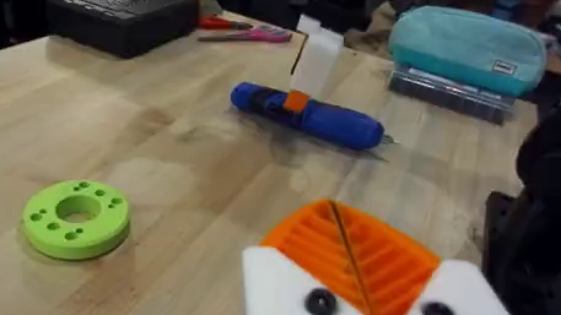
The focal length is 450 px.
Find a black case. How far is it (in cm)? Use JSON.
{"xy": [123, 20], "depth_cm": 67.4}
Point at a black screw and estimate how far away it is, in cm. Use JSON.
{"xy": [319, 299], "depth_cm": 11.0}
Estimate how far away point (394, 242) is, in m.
0.138
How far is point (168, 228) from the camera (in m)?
0.414
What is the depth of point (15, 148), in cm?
47.8
